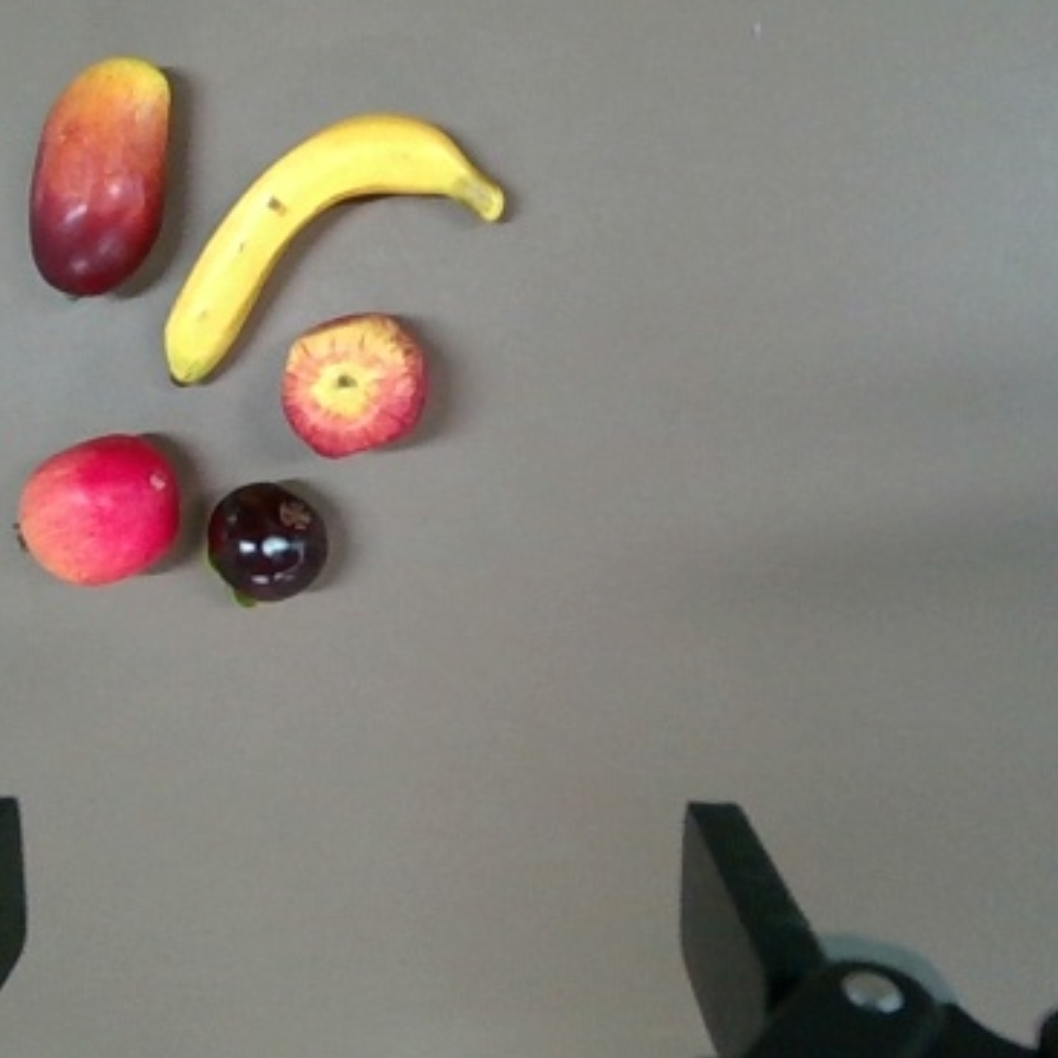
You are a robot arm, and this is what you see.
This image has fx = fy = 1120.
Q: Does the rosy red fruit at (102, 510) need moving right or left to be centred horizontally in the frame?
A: right
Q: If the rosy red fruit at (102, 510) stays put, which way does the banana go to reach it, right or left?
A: left
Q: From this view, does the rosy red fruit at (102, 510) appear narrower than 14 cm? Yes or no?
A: yes
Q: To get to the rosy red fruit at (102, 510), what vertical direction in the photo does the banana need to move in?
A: down
